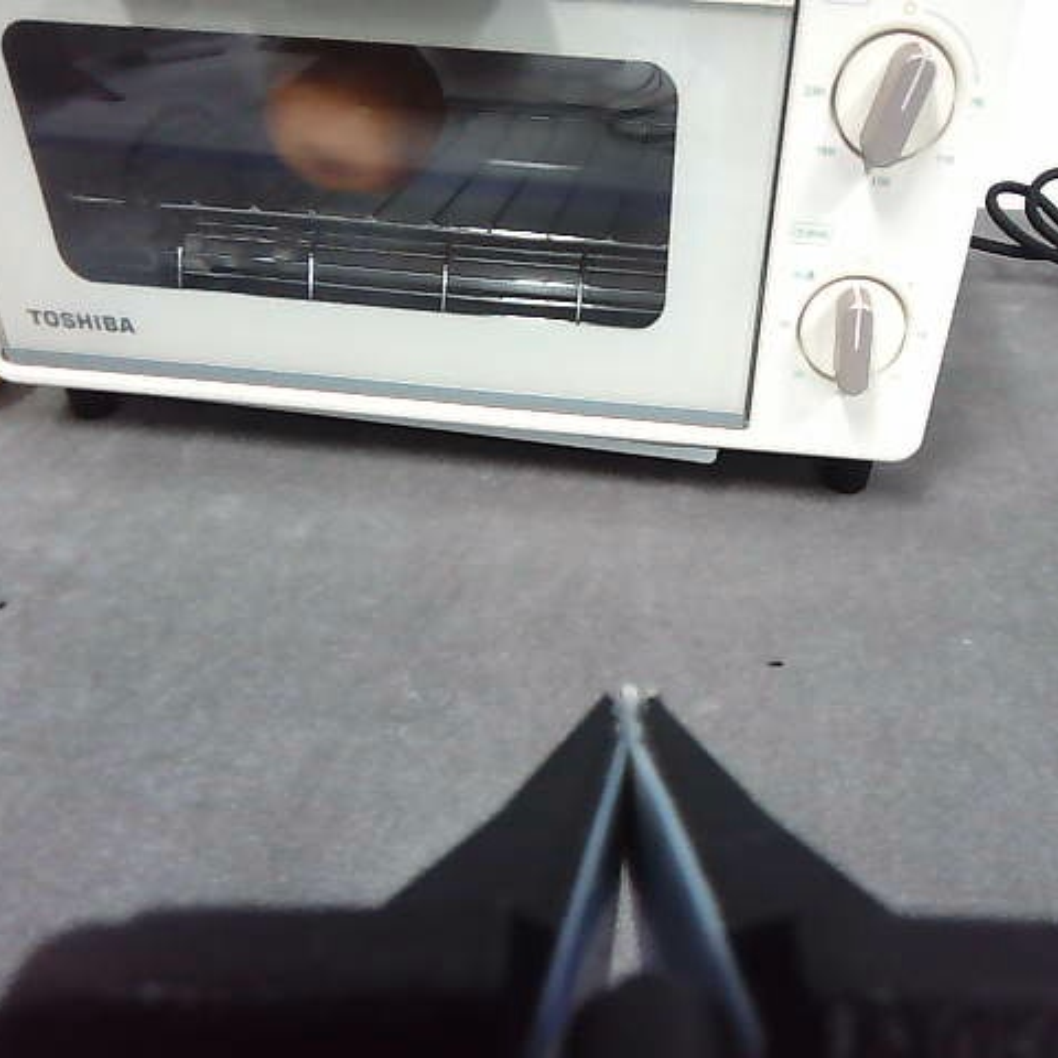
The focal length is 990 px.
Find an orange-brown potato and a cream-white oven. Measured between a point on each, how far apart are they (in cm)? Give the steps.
Orange-brown potato: pixel (358, 120), depth ≈ 32.4 cm
Cream-white oven: pixel (646, 225), depth ≈ 33.3 cm
Offset across the image ≈ 9.9 cm
Depth offset = 33.3 - 32.4 = 0.9 cm
Distance = √(offset across the image² + depth offset²) = √(9.9² + 0.9²) = 9.9 cm
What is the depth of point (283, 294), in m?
0.362
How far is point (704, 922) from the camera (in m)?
0.080
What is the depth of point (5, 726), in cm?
27.5
